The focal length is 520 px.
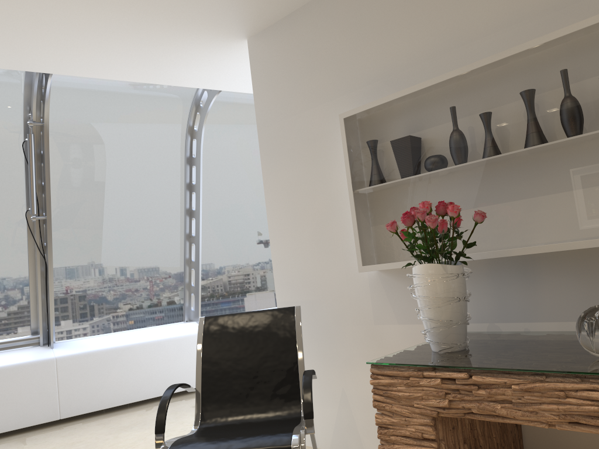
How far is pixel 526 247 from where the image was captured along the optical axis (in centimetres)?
229

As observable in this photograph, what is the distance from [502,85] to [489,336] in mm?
1160

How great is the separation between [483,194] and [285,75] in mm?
1729

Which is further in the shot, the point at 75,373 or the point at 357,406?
the point at 75,373

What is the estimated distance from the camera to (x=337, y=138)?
3.24m

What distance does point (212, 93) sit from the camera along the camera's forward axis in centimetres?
530

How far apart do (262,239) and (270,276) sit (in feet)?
1.67

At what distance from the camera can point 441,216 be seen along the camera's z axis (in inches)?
89.6

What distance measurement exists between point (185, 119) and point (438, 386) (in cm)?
454

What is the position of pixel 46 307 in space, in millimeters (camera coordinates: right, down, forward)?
(-2542, 832, 5213)

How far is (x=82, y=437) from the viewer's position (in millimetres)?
4334

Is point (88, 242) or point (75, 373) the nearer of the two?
point (75, 373)

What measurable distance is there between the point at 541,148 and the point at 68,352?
4.57 metres

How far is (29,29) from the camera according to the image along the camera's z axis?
10.9ft

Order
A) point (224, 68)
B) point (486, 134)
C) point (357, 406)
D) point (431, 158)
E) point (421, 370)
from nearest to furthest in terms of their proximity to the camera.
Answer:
point (421, 370) < point (486, 134) < point (431, 158) < point (357, 406) < point (224, 68)

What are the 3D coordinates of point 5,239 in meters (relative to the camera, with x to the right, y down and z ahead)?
(-2.84, 0.14, 5.00)

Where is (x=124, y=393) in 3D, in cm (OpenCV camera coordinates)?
(-175, 169, 518)

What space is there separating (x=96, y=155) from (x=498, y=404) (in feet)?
15.5

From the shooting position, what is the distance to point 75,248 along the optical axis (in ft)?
17.6

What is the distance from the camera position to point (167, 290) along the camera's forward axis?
597cm

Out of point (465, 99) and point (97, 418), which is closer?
point (465, 99)

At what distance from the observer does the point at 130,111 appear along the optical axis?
5.36 m

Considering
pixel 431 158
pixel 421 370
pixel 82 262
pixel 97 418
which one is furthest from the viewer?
pixel 82 262
